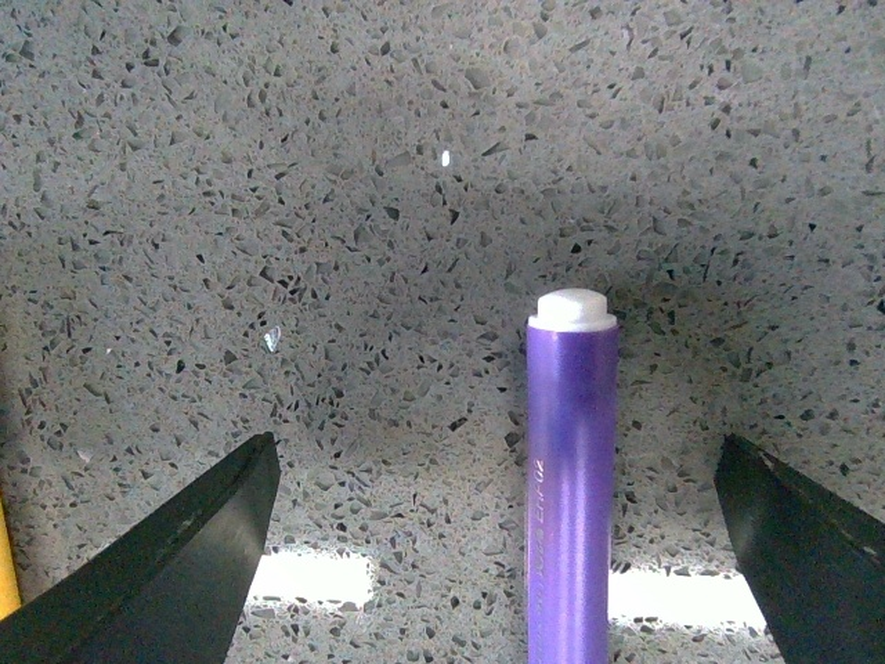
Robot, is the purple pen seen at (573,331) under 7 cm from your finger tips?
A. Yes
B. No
A

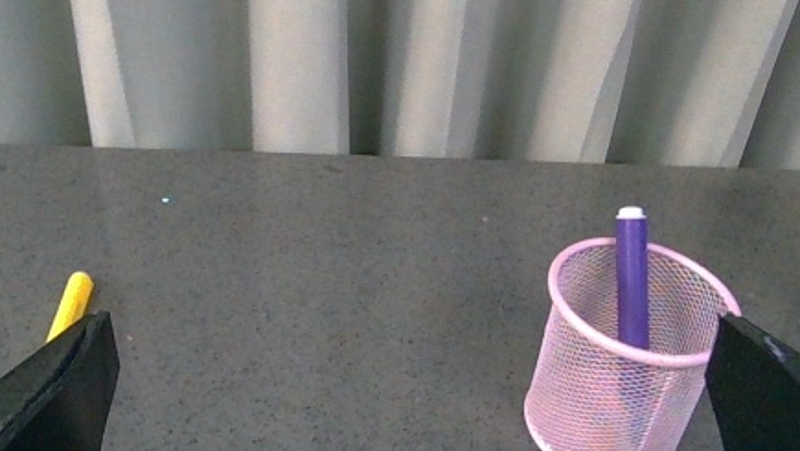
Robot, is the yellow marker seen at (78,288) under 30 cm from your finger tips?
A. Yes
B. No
B

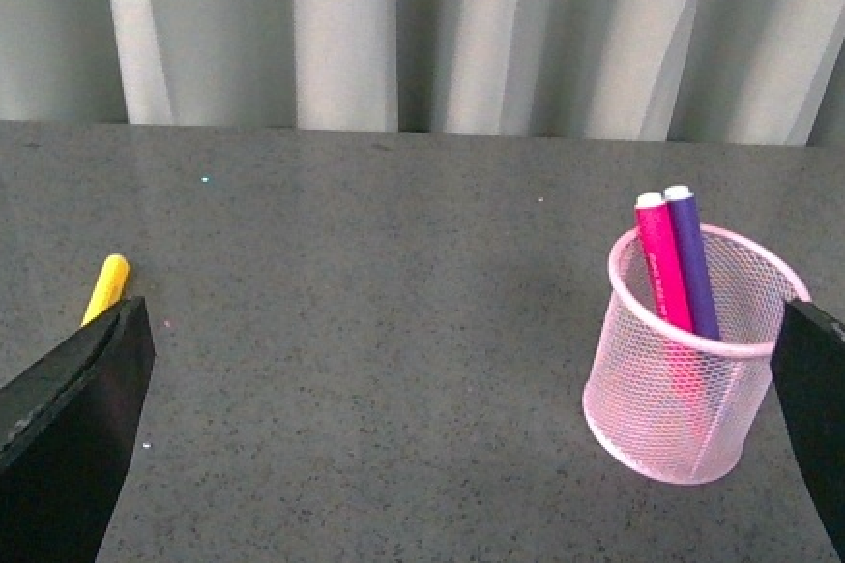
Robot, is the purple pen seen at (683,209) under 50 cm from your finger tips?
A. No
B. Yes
B

